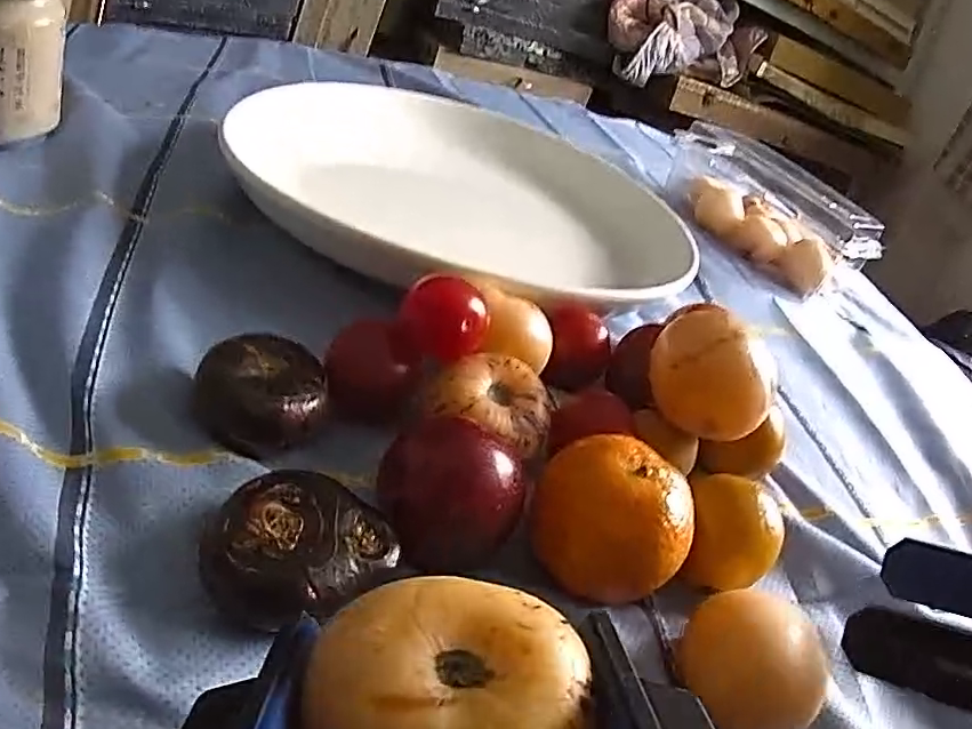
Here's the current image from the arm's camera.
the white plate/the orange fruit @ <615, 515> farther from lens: the white plate
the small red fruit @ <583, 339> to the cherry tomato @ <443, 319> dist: 7.6 cm
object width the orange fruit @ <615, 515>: 4.5 cm
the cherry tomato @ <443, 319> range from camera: 20.8 cm
